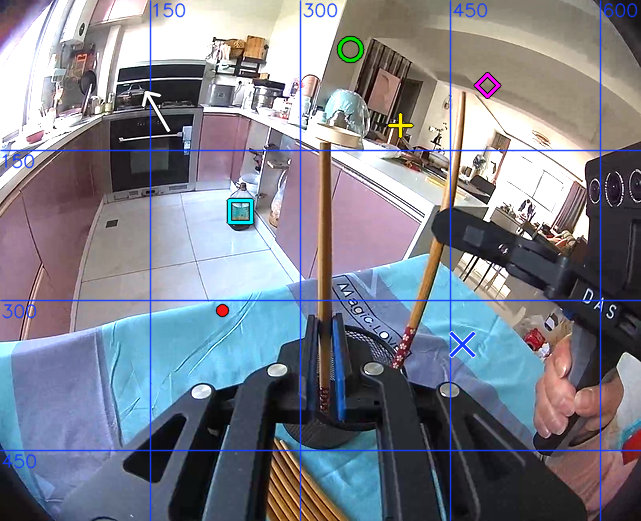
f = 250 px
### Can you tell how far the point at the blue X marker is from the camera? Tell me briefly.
I'd say 0.36 metres.

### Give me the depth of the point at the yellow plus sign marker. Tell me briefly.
Close to 1.14 metres.

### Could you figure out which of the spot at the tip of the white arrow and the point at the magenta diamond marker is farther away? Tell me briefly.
My answer is the point at the magenta diamond marker.

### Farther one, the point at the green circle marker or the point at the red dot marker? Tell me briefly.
The point at the green circle marker is the more distant one.

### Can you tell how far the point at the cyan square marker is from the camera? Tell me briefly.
1.70 metres from the camera.

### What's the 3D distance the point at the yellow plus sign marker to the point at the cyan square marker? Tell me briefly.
I'd say 1.21 metres.

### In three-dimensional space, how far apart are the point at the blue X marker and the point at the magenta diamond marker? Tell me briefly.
Estimated: 4.42 metres.

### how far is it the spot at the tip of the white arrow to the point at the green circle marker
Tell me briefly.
roughly 1.76 metres

